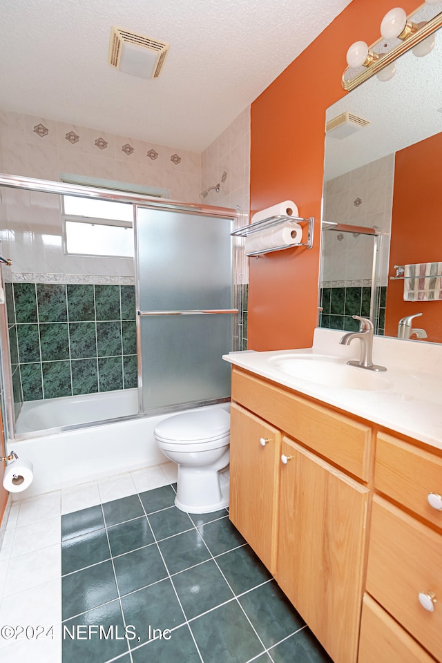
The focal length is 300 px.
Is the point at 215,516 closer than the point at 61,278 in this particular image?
Yes

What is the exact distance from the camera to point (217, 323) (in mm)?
2188

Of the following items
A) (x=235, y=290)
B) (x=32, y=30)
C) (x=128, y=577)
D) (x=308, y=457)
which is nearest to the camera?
(x=308, y=457)

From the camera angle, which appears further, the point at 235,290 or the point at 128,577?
the point at 235,290

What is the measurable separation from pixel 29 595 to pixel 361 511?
4.14ft

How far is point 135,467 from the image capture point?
6.45ft

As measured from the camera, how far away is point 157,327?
1.96 m

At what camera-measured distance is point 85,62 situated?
65.8 inches

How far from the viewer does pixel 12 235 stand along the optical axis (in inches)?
86.9

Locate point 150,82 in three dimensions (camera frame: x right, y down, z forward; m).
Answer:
(-0.42, -1.49, 1.82)

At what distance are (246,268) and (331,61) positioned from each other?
114 centimetres

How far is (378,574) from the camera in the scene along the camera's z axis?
2.26ft

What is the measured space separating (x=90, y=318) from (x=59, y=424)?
33.9 inches

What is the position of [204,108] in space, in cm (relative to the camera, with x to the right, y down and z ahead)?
(-12, -151, 207)

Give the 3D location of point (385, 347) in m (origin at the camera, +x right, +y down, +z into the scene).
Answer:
(0.64, 0.06, 1.18)

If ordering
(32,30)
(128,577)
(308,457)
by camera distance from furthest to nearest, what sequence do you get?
(32,30)
(128,577)
(308,457)

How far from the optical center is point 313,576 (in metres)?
0.89

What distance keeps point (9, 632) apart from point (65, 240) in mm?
2252

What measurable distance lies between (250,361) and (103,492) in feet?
4.04

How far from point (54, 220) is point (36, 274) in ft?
1.43

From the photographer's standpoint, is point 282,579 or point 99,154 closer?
point 282,579

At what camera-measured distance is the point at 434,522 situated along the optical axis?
0.58m

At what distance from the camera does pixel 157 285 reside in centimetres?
192
